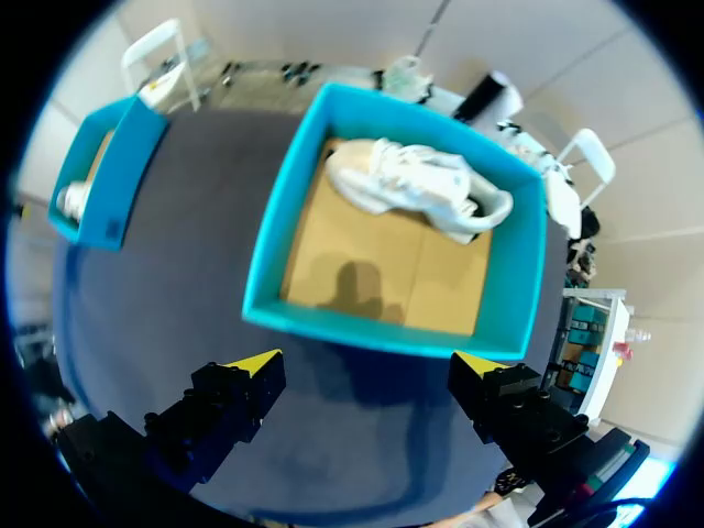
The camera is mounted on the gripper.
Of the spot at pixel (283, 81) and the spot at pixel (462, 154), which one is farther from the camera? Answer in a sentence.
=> The spot at pixel (283, 81) is deeper.
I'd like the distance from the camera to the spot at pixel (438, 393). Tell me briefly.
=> Estimated at 389 millimeters.
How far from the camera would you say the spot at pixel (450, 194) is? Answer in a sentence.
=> It's roughly 281 millimeters from the lens.
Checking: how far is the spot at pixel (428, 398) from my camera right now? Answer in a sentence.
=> It's roughly 386 millimeters from the lens.
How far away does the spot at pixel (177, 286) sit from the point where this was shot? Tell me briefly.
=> 311 millimeters.
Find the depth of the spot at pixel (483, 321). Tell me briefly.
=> Around 380 millimeters.
